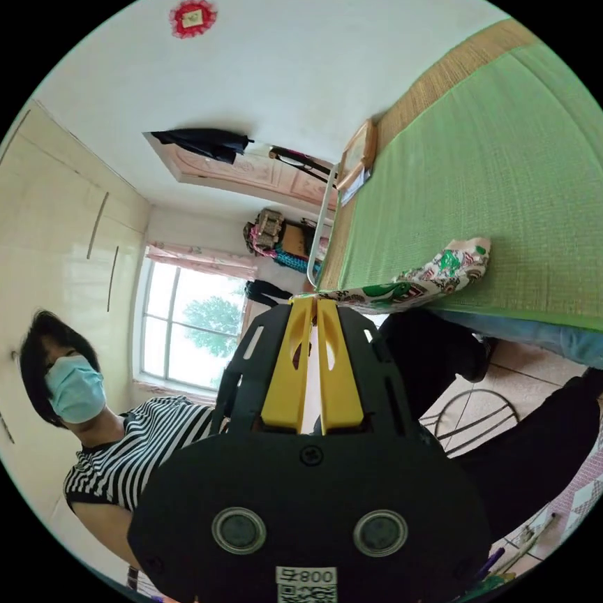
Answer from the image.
Query: Which is more close to camera, point x=467, y=184 or point x=176, y=153?
Result: point x=467, y=184
Query: the depth at point x=254, y=276, in m? Round it.
Result: 3.1
Query: For this image, determine the depth of point x=340, y=141. In m, please. Round it.
Result: 1.0
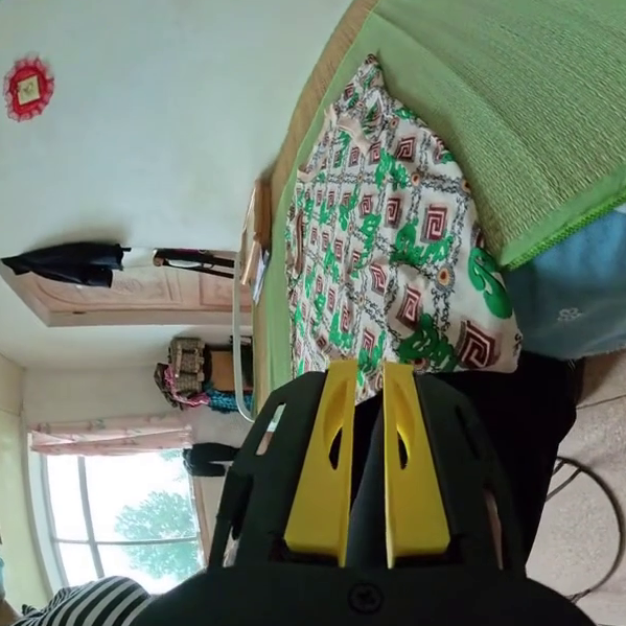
Query: Which is more close to camera, point x=592, y=270 or point x=510, y=186?
Result: point x=592, y=270
Query: the depth at point x=357, y=280, in m? Round it.
Result: 0.4
Query: For this image, determine the depth of point x=146, y=164. In m, please. Round it.
Result: 1.1
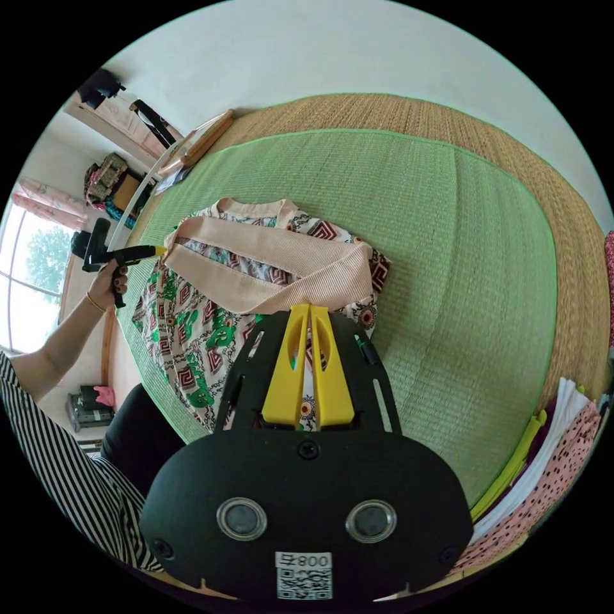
Query: Which is more close to camera, point x=306, y=472 or point x=231, y=318?
Result: point x=306, y=472
Query: the depth at point x=437, y=229, in m? Round it.
Result: 0.2
Query: For this image, determine the depth of point x=357, y=261. In m, please. Round it.
Result: 0.2
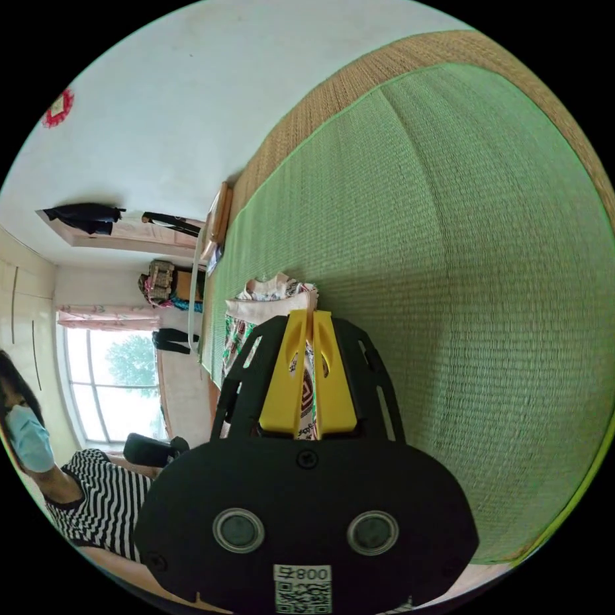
Query: Which is more close to camera, point x=461, y=230 or point x=386, y=308?
Result: point x=461, y=230
Query: the depth at point x=167, y=292, in m? Round it.
Result: 1.9
